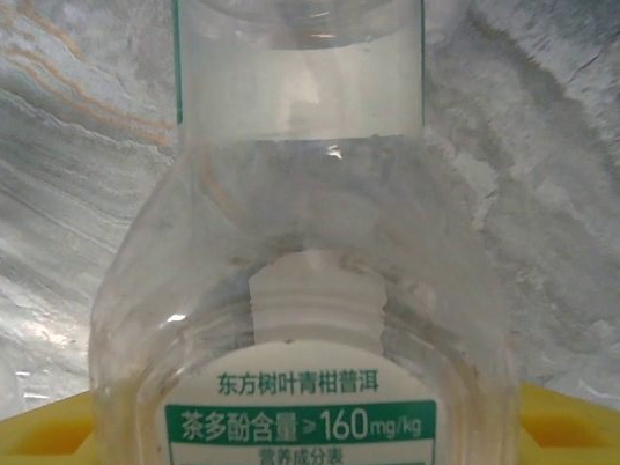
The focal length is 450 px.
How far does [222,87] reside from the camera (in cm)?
10.6

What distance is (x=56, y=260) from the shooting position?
0.368 feet

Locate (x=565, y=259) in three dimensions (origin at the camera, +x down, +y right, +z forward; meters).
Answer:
(0.007, 0.063, 0.112)

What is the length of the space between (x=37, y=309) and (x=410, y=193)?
98 millimetres

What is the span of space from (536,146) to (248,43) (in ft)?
0.240

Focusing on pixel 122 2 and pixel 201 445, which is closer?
pixel 201 445

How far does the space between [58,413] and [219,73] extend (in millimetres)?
77

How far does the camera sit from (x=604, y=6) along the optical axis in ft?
0.344

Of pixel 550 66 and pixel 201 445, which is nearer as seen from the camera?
pixel 201 445

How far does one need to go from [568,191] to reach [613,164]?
1.3cm

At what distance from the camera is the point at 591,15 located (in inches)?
4.14

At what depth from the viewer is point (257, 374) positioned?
0.175 ft

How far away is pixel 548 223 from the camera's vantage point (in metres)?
0.111

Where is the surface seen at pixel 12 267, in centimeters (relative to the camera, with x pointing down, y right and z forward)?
(0.9, -7.5, 11.2)

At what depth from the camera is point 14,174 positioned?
0.360ft

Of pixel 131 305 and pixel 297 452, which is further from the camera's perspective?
pixel 131 305

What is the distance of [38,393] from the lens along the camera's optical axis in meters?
0.116
